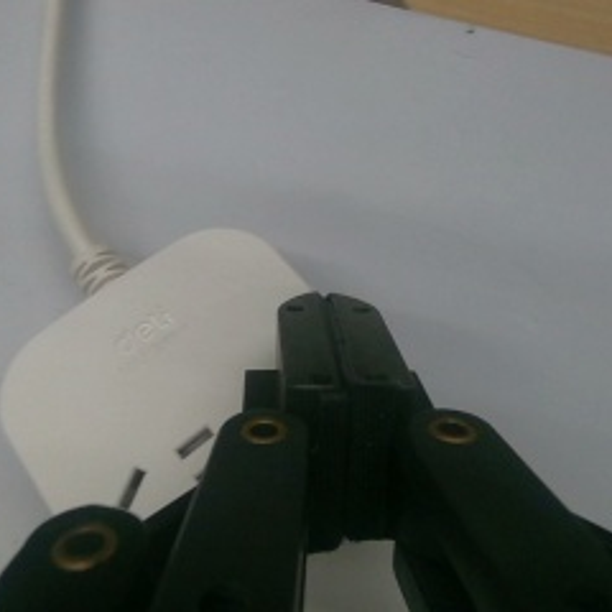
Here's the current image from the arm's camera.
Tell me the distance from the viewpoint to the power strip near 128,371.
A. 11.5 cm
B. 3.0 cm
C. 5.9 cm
A
